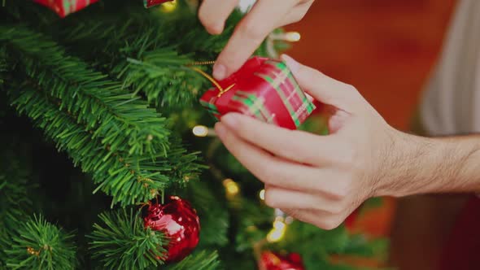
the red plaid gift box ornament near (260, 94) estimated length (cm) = 6
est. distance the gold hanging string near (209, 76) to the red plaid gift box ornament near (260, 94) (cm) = 4
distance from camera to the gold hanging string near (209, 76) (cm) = 44
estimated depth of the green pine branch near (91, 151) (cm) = 43
